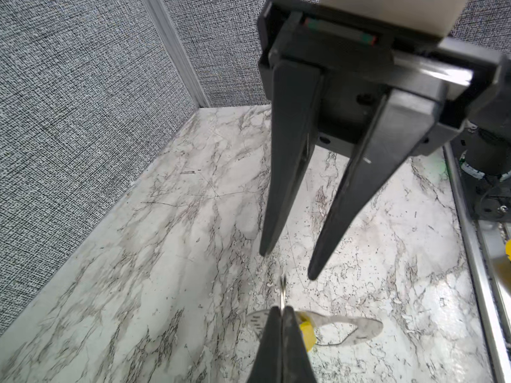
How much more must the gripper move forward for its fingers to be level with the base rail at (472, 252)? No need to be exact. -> 164 mm
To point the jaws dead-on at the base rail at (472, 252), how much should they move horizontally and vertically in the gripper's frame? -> Right: 264 mm; down: 106 mm
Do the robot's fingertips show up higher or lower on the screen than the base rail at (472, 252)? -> Lower
